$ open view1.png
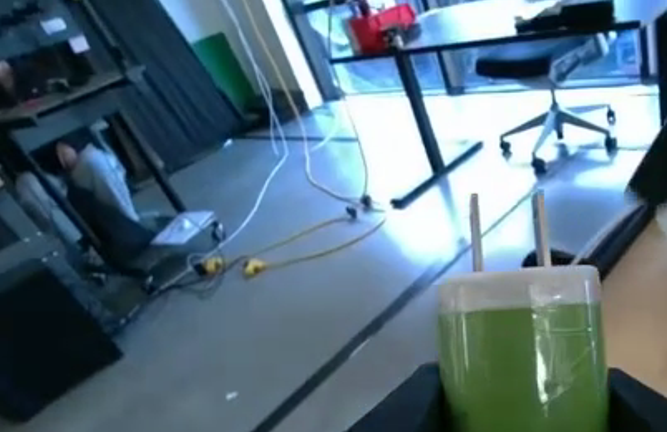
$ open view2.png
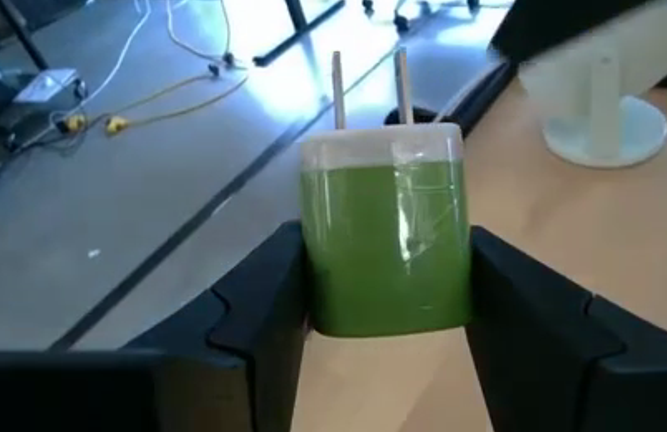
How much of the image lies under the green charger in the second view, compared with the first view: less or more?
more
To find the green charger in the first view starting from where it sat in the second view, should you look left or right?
right
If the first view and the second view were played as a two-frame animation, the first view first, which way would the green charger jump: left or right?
left
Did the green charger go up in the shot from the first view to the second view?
yes
